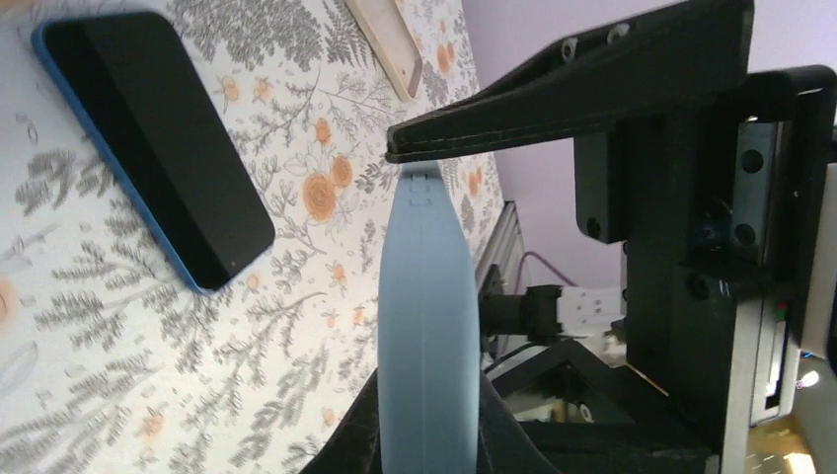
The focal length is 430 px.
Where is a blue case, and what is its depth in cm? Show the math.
Location: (428, 308)
Edge pixels: (379, 317), (478, 317)
Size in the image = 478 - 379 = 99 px
Physical size ~ 1.5 cm
Distance from the camera = focal length * physical size / size in the image = 430 * 1.5 / 99 = 6.5 cm
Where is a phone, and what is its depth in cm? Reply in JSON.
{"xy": [114, 58], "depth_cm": 20.4}
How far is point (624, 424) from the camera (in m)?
0.132
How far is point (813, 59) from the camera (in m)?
0.629
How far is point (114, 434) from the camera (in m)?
0.202
